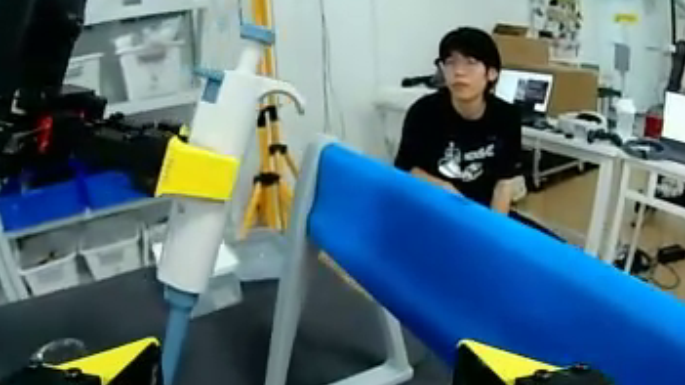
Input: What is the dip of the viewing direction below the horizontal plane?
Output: ~21 degrees
